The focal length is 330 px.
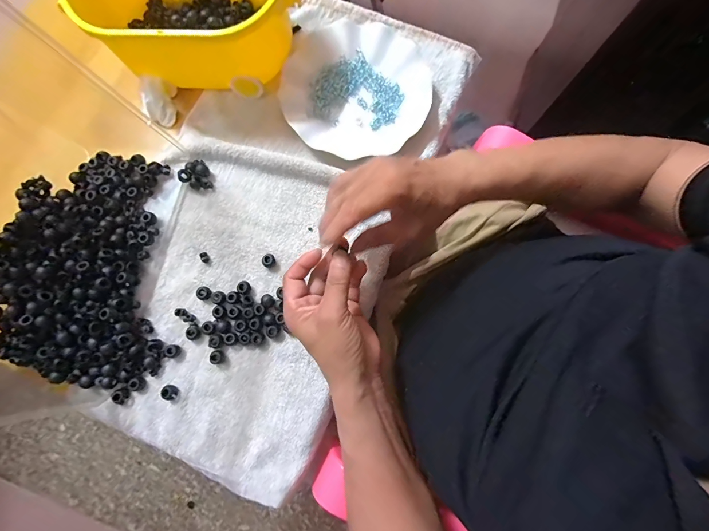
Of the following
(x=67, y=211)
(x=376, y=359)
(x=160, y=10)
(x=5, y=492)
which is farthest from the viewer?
(x=5, y=492)

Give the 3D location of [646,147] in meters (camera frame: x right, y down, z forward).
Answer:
(0.290, -0.117, 0.332)

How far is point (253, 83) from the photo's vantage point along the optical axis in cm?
40.7

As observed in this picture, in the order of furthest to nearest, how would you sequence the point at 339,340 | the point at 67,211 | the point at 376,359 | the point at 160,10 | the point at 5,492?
the point at 5,492
the point at 160,10
the point at 67,211
the point at 376,359
the point at 339,340

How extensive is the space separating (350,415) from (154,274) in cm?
28.1

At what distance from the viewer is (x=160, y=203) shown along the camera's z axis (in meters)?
0.406

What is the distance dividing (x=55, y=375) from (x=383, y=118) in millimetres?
468

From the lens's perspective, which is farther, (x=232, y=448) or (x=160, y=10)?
(x=160, y=10)

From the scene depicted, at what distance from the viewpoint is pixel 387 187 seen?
0.267 m

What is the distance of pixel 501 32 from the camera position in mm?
1354

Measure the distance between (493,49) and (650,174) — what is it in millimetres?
1366

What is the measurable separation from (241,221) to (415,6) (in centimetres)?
137.4

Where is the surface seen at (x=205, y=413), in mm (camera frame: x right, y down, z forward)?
(-164, 163, 368)

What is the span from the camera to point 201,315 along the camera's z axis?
38.2cm

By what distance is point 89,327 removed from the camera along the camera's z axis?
354 mm

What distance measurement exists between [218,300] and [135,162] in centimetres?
20.1

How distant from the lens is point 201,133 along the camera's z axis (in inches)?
16.74

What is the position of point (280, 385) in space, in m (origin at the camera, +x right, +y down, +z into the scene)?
(-0.083, 0.134, 0.372)

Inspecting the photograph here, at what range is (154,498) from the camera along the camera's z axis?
0.818 m

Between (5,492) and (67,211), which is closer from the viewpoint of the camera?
(67,211)

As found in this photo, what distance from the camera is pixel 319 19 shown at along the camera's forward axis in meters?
0.456

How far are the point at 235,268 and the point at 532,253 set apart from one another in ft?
1.130

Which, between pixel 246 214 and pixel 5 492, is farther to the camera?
pixel 5 492
